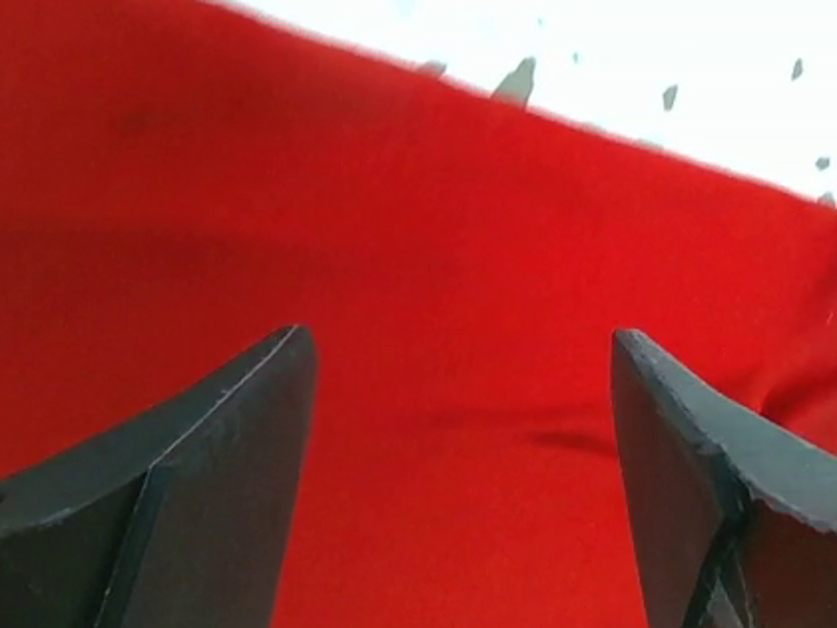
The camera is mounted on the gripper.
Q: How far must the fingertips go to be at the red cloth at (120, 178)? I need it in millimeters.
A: Around 93 millimetres
